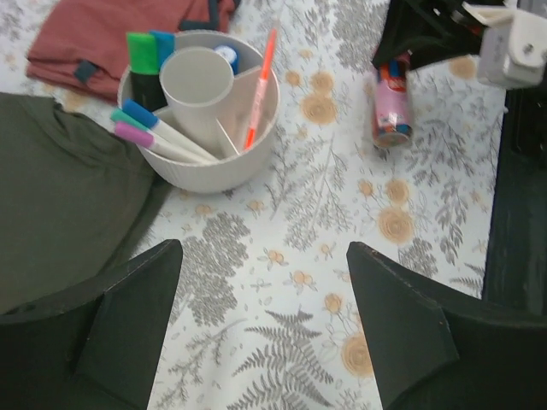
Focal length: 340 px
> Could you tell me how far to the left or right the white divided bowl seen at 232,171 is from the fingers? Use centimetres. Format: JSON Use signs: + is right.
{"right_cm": -3.1}
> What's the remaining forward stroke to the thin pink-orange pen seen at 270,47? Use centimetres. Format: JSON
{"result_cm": 23.6}
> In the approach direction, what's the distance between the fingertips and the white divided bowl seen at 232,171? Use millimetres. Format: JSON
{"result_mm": 144}
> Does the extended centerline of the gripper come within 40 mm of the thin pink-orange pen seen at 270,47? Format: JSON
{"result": true}
